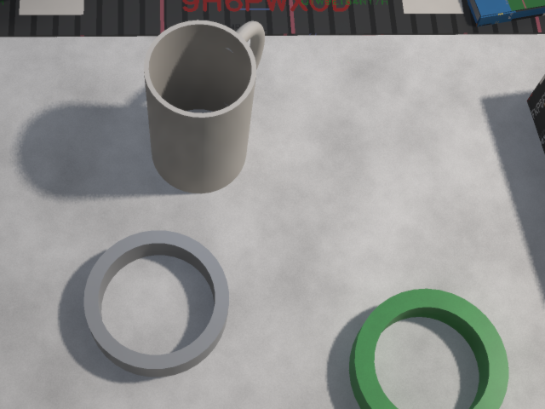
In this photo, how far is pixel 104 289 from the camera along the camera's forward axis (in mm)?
620

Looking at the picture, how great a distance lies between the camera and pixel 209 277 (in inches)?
24.26

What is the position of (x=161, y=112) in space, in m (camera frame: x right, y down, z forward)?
(-0.068, -0.056, 0.567)

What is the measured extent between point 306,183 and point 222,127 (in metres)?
0.116

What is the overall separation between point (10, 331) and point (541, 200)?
38.7 centimetres

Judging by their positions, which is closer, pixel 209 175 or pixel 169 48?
pixel 169 48

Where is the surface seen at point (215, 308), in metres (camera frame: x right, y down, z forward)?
(-0.037, 0.068, 0.602)

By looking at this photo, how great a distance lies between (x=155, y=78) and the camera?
1.973 ft

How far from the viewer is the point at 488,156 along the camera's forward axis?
69.0cm

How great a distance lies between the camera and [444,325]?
0.636 metres

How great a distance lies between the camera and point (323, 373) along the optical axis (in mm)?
616

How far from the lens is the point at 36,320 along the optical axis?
24.18 inches

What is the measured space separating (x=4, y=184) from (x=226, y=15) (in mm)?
213

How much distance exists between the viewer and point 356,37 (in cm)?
72.1

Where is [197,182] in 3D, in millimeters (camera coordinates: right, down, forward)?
(-52, -15, 642)

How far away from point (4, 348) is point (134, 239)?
0.364ft

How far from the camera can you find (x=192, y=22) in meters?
0.579

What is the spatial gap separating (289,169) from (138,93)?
0.416ft

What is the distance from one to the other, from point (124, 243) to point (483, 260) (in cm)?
25.3
